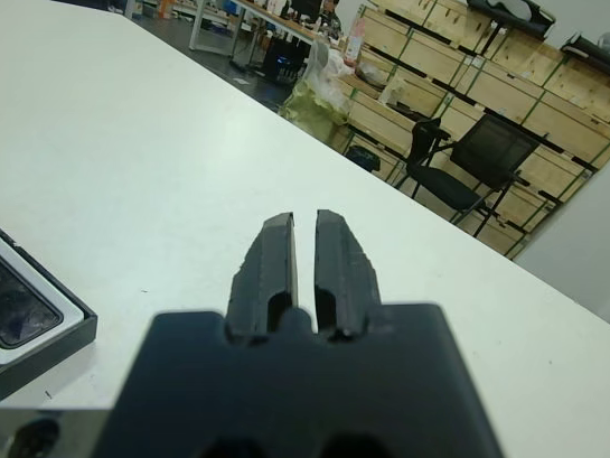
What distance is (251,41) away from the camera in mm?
4457

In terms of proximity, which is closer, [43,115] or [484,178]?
[43,115]

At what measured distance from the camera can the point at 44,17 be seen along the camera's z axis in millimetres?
566

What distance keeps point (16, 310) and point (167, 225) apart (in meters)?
0.134

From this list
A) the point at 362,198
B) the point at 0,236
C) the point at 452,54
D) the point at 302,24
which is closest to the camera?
the point at 0,236

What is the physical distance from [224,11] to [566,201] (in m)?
4.626

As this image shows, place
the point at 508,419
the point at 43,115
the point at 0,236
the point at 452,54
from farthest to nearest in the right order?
the point at 452,54, the point at 43,115, the point at 508,419, the point at 0,236

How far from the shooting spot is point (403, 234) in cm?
46.3

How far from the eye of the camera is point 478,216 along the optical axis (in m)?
2.291

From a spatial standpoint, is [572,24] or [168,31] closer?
[572,24]

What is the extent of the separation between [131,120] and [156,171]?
11.3 cm

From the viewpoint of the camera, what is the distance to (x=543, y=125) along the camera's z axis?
7.162ft

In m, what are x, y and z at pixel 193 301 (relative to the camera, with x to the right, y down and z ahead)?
(-0.079, 0.051, 0.232)

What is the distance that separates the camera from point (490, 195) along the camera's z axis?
87.25 inches

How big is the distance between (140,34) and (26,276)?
0.744 metres

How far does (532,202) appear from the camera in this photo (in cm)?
231.3

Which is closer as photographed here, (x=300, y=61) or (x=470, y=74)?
(x=470, y=74)

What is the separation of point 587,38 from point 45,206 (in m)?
3.200

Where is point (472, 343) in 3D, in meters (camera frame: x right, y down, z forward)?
(0.166, 0.113, 0.326)

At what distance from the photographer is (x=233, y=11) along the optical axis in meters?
4.539

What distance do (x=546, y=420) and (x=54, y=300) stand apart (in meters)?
0.378

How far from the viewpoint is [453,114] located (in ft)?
7.903

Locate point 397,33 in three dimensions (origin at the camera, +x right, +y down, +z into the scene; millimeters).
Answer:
(752, -1585, 2704)
